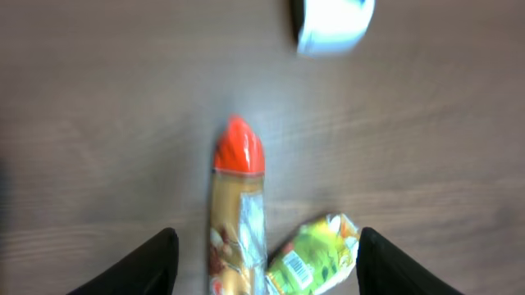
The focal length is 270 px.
how far left or right do the fingers have to go to be in line with the barcode seen at (296, 265)
Report lengths in cm.
From here, 4.0 cm to the right.
For alignment with the pale green packet seen at (312, 265), is a rightward move of the end effector required?
yes
Teleop check — nudging the hand 6.4 cm forward, would it still be short of the barcode seen at (296, 265)?
yes
